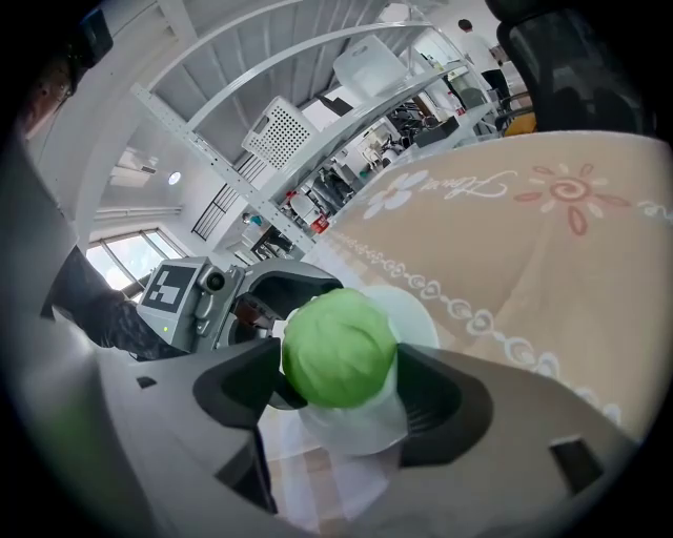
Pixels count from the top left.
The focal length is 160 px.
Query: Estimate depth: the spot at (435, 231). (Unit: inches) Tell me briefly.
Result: The spot at (435, 231) is at a depth of 6.7 in.
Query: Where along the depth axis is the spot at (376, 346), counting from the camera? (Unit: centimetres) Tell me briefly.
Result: The z-distance from the camera to the spot at (376, 346) is 9.3 cm.
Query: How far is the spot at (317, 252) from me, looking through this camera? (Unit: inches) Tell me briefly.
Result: The distance from the camera to the spot at (317, 252) is 18.2 in.
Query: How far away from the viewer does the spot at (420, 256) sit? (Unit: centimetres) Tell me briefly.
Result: The distance between the lens and the spot at (420, 256) is 16.3 cm.
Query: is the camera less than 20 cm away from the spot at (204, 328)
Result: yes
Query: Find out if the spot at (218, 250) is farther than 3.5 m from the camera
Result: yes
